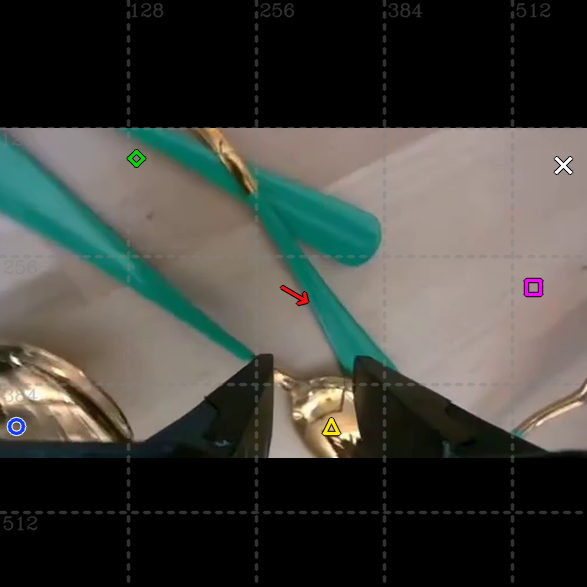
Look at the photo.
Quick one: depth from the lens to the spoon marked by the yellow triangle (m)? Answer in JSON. {"estimate_m": 0.143}
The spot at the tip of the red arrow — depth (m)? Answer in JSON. {"estimate_m": 0.129}
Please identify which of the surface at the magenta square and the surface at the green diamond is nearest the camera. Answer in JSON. {"estimate": "surface at the green diamond"}
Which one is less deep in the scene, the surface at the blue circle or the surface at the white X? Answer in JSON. {"estimate": "surface at the blue circle"}
